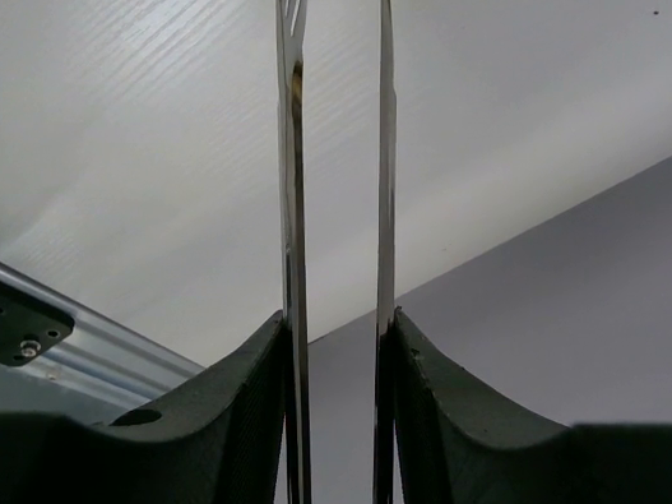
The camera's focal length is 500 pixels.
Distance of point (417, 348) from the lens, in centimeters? ~10.9 cm.
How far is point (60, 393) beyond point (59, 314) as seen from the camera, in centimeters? ~6.9 cm.
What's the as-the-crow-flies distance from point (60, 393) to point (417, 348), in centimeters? ~42.2 cm.
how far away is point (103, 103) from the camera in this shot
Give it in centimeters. ~25.2 cm.
